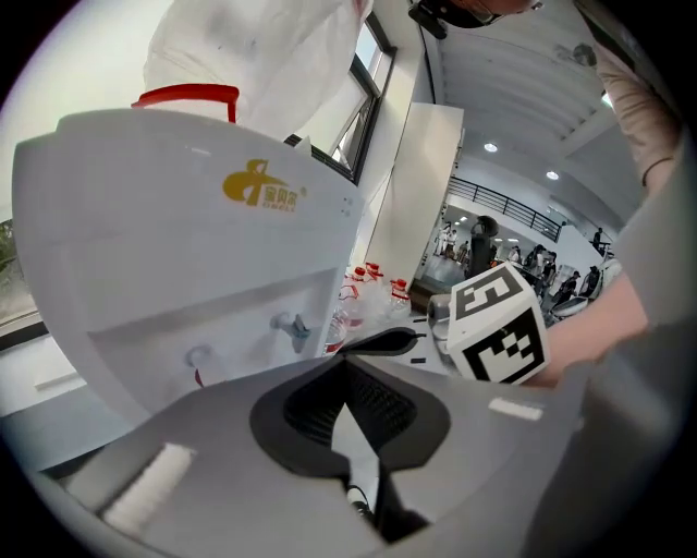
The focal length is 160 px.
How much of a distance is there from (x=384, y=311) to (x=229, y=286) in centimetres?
93.6

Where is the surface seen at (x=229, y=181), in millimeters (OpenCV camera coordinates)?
(-65, -54, 73)

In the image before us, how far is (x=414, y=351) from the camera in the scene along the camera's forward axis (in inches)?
5.42

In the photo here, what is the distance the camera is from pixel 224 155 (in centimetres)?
6.4

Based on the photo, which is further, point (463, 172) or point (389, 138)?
point (463, 172)

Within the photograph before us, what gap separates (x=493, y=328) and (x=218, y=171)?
0.173 m

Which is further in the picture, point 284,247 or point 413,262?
point 413,262

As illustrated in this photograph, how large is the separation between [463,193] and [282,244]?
26.380 feet

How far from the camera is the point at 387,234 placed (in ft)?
4.003

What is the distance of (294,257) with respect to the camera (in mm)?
143

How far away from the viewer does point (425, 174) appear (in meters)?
0.986

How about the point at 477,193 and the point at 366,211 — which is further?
the point at 477,193

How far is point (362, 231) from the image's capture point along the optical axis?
1.301 meters

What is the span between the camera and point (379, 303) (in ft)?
3.169

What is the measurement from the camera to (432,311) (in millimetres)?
147

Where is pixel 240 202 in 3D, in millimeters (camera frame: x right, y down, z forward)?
(-63, -45, 84)

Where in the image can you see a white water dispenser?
(184,251)

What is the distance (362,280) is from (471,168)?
7.528 meters
